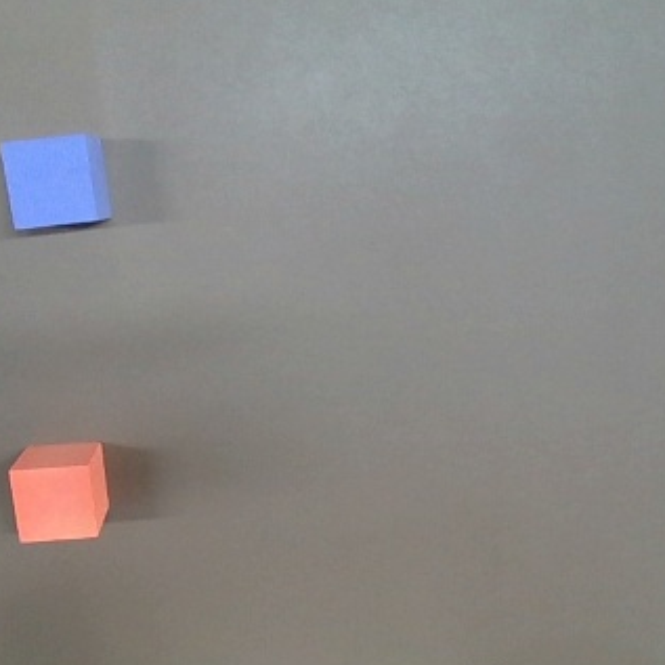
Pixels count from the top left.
narrower than 5 in, the orange block at (59, 494)? Format: JSON
Answer: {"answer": true}
Along the viewing direction, how far away is the blue block at (55, 173), in inches? Format: JSON
Answer: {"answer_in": 22.0}
So how far away from us is the orange block at (59, 494) in this picture, in inches? Format: JSON
Answer: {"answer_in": 24.6}
I'd like to know the width of the blue block at (55, 173). Measure in inches. Format: JSON
Answer: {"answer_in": 2.7}
